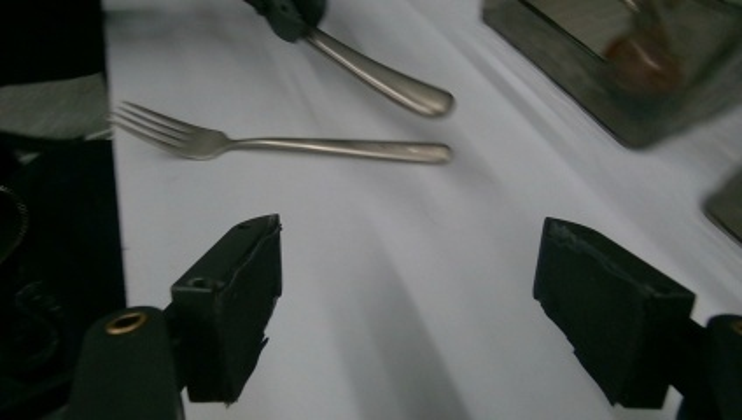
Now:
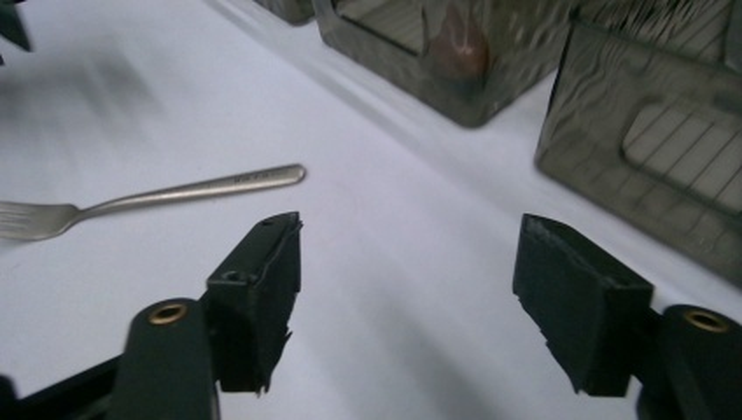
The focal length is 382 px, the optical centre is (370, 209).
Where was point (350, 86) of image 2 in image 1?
[506, 74]
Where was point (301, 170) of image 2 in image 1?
[448, 152]
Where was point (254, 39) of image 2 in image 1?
[407, 0]
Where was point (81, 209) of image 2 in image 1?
[231, 139]
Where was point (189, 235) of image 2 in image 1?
[332, 190]
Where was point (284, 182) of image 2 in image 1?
[429, 160]
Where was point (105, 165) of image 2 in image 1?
[254, 101]
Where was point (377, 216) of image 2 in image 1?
[521, 217]
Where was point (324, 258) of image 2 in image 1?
[464, 246]
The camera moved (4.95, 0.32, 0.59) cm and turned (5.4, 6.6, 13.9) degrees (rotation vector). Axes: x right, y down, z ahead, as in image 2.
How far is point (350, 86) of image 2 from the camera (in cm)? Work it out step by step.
In image 1: (506, 74)
Lens distortion: small
Without the rotation = (506, 74) rotated by (-5.4, -6.6, -13.9) degrees = (426, 95)
Shift in x = 426 - 350 = 76 px
Pixels from centre = 426 - 370 = 56 px
Depth = (focal length * move right - pixels from centre * move ahead) / shift = (382 * 4.95 - 56 * 0.59) / 76 = (1890.9 - 33.04) / 76 = 1857.86 / 76 = 24.4 cm
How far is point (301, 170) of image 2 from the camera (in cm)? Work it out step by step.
In image 1: (448, 152)
Lens distortion: small
Without the rotation = (448, 152) rotated by (-5.4, -6.6, -13.9) degrees = (392, 177)
Shift in x = 392 - 301 = 91 px
Pixels from centre = 392 - 370 = 22 px
Depth = (focal length * move right - pixels from centre * move ahead) / shift = (382 * 4.95 - 22 * 0.59) / 91 = (1890.9 - 12.98) / 91 = 1877.92 / 91 = 20.6 cm
